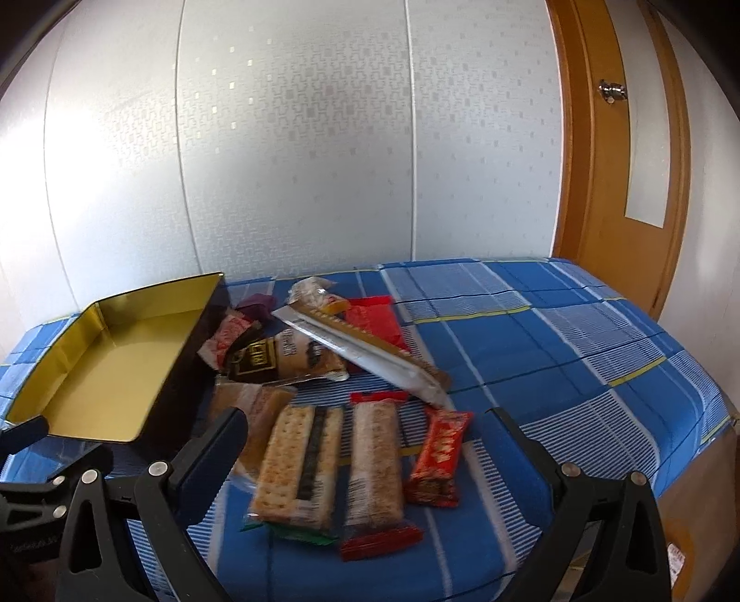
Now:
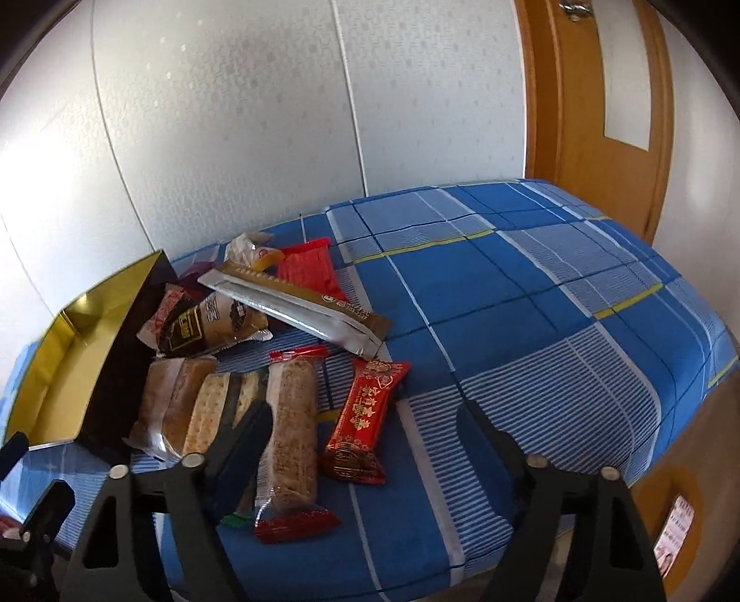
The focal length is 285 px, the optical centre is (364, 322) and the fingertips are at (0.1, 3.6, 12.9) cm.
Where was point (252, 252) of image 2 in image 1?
[321, 296]
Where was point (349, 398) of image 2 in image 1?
[429, 437]
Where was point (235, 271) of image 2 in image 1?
[310, 312]
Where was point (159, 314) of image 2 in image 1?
[221, 336]
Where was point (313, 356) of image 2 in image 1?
[394, 400]
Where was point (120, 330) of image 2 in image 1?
[186, 344]
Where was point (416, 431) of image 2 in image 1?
[478, 466]
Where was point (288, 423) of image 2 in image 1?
[384, 454]
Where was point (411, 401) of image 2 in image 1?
[474, 443]
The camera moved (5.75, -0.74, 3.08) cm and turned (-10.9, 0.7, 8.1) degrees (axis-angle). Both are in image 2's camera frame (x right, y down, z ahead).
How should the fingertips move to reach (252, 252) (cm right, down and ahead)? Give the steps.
Same point in image 1: (321, 296)
Lens distortion: too large to triangulate
Depth by eye ≈ 27.5 cm
Right of the camera ≈ -11.8 cm
Down from the camera ≈ -7.3 cm
From the fingertips = (right, down, depth) − fingertips = (-11.8, -7.3, 27.5) − (0.1, 3.6, 12.9) = (-11.9, -10.9, 14.6) cm
Would closing now pinch that exact spot? no
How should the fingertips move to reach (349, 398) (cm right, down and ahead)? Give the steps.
Same point in image 1: (429, 437)
Lens distortion: too large to triangulate
Depth by eye ≈ 15.6 cm
Right of the camera ≈ -0.9 cm
Down from the camera ≈ 4.3 cm
From the fingertips = (right, down, depth) − fingertips = (-0.9, 4.3, 15.6) − (0.1, 3.6, 12.9) = (-1.0, 0.7, 2.7) cm
Would closing now pinch that exact spot? no
